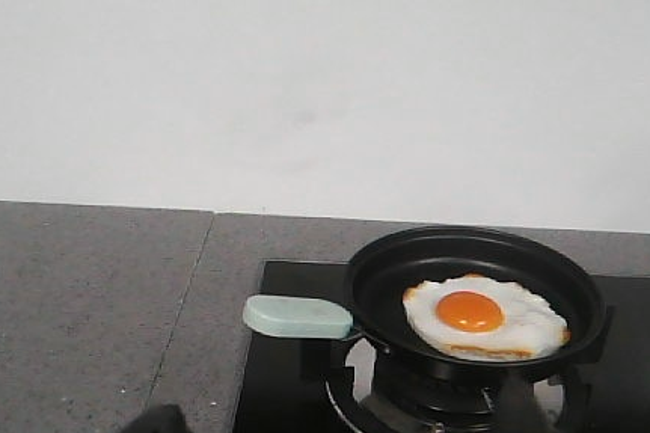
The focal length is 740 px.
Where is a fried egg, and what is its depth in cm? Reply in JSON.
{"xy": [472, 317], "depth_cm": 46.3}
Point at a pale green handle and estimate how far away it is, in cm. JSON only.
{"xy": [285, 317], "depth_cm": 39.0}
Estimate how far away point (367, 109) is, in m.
0.694
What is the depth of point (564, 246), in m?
0.731
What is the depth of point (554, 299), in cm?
49.7
